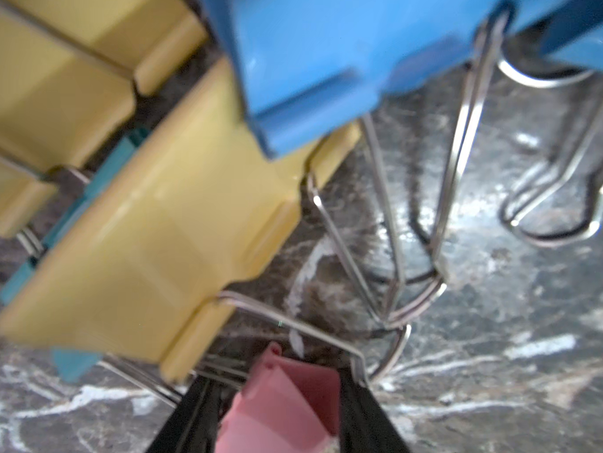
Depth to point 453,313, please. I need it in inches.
3.0 inches.

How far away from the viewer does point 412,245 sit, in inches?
2.6 inches.

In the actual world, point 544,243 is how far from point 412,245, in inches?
1.1 inches.

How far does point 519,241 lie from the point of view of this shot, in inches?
2.6 inches.

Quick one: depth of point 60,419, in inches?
3.8 inches.

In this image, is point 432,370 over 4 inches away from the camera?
No.

